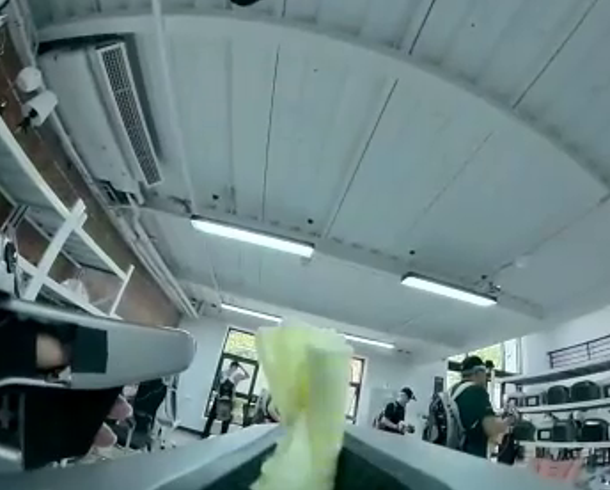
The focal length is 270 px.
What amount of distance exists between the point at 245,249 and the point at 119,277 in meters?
1.52

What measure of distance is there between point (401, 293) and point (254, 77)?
2939 millimetres

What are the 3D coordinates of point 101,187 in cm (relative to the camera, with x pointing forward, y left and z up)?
(226.9, 195.0, 61.8)

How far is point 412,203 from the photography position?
7.111 feet

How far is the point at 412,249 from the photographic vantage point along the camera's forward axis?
8.709 feet

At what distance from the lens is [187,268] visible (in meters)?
4.22

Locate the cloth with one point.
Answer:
(300, 448)

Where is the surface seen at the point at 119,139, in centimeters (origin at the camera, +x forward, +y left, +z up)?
(183.8, 142.6, 86.4)

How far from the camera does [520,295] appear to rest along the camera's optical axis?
2.80m

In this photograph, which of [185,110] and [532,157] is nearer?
[532,157]

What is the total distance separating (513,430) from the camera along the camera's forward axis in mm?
2094

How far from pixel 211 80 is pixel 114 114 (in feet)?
2.50

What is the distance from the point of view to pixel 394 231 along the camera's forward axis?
2505 mm

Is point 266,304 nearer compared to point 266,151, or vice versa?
point 266,151

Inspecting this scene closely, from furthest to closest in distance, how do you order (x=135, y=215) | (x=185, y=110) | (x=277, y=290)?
(x=277, y=290), (x=135, y=215), (x=185, y=110)

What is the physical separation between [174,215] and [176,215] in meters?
0.02

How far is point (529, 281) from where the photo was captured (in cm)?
252.9

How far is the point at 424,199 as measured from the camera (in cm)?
210.3
